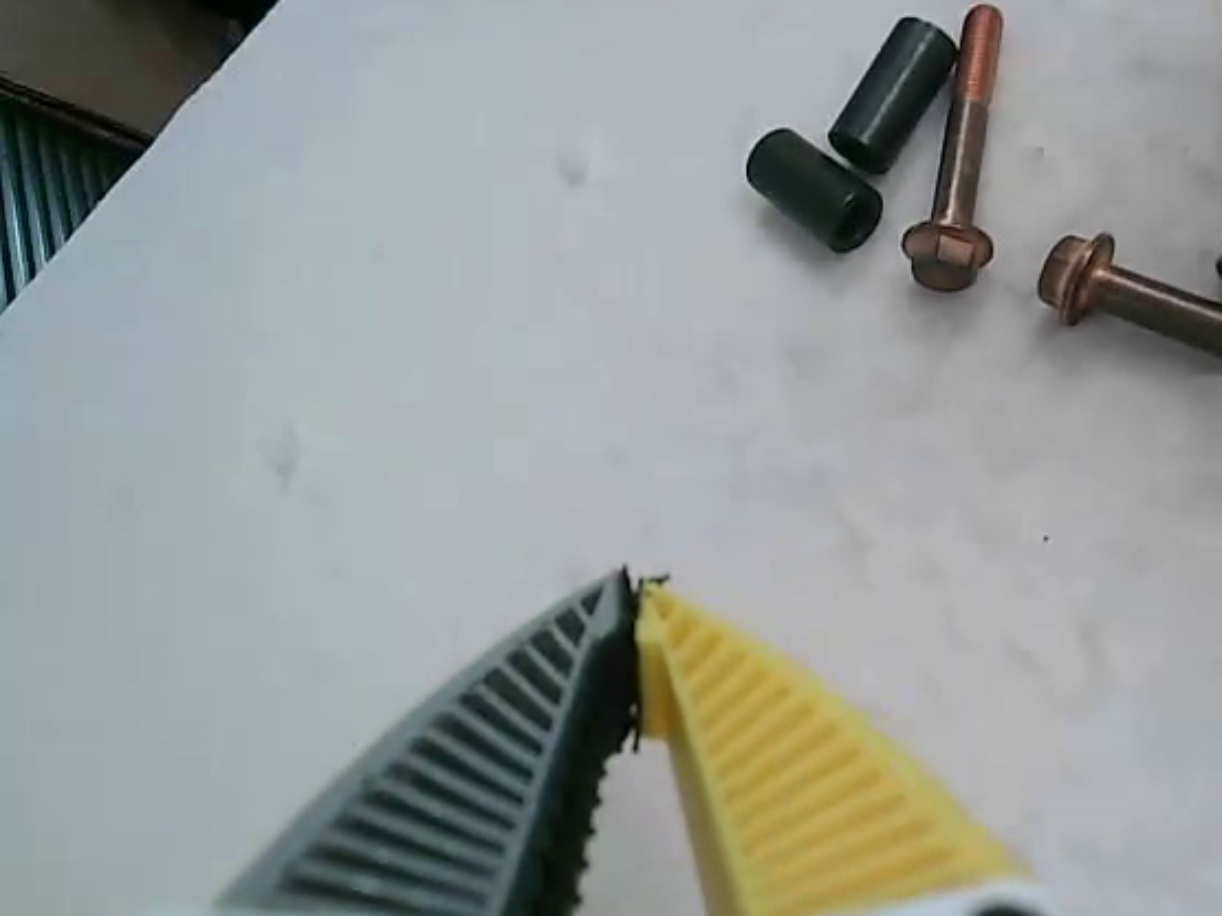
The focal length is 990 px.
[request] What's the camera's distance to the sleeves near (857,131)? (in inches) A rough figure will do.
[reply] 10
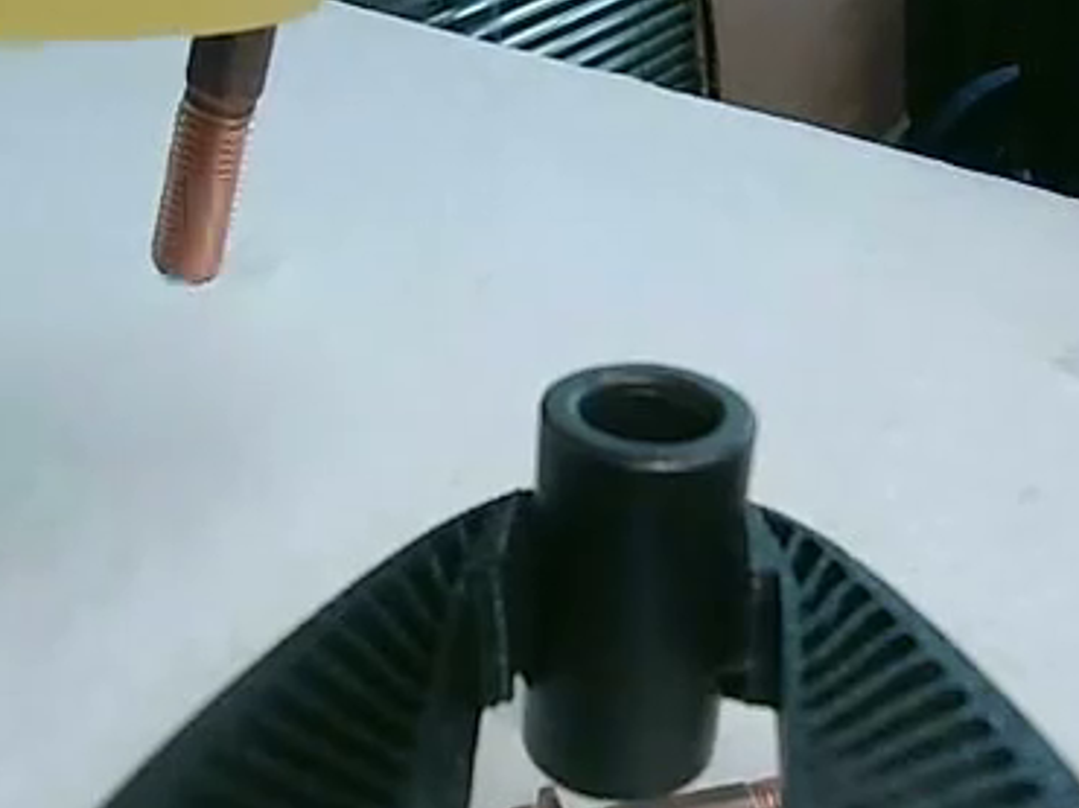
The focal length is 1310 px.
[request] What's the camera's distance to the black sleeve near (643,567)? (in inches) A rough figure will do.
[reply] 5
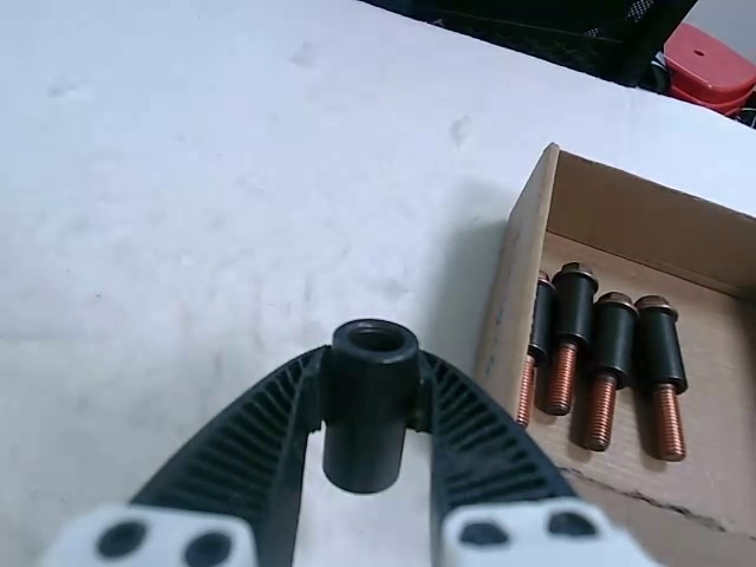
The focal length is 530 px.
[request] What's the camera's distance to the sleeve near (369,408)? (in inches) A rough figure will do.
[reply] 5
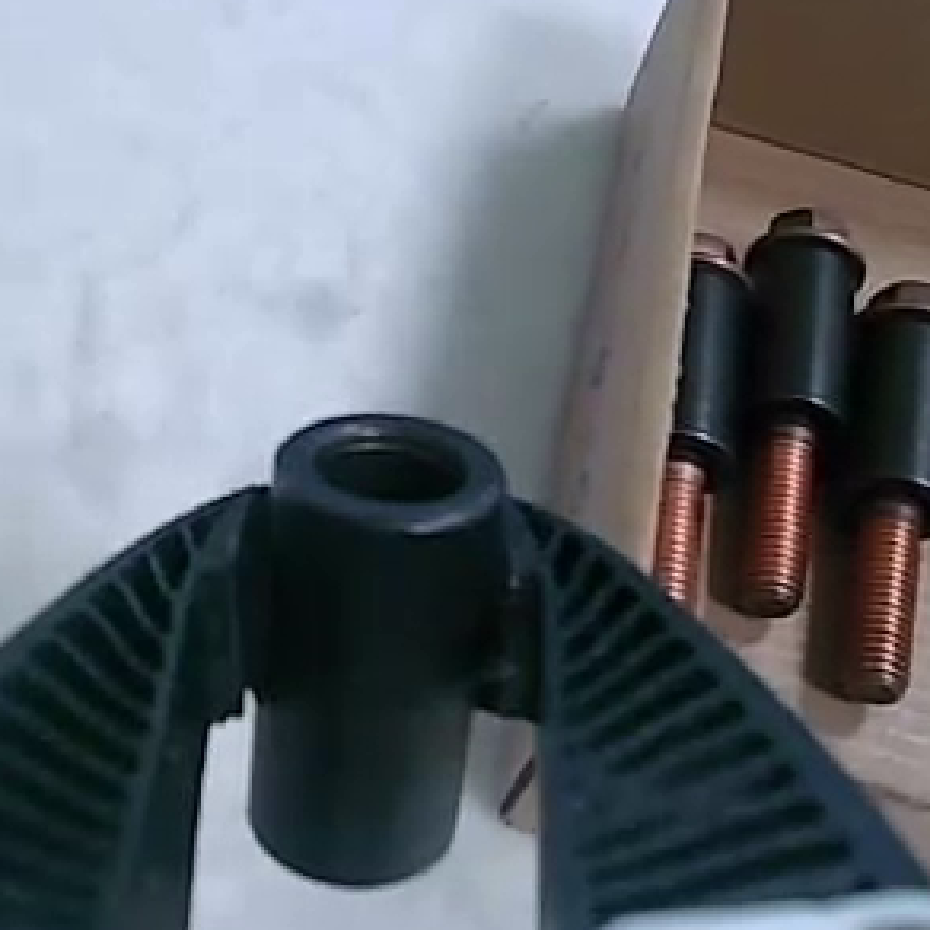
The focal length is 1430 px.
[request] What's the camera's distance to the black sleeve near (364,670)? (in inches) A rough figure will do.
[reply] 5
